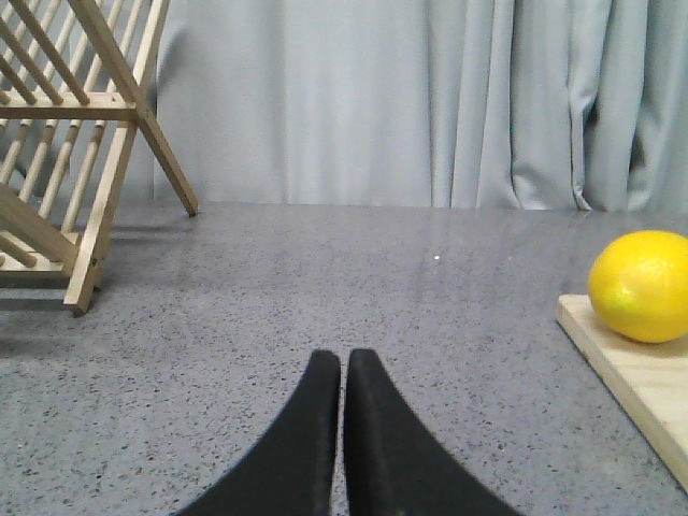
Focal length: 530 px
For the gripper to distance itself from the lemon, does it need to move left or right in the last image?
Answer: Left.
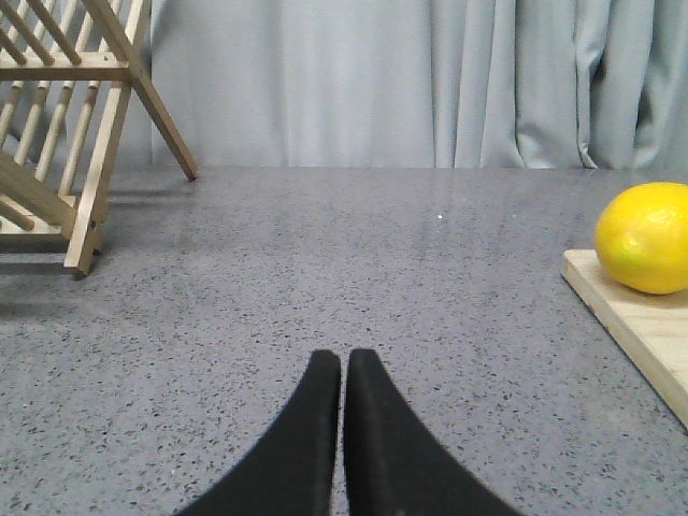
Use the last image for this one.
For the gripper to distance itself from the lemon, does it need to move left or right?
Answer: Left.
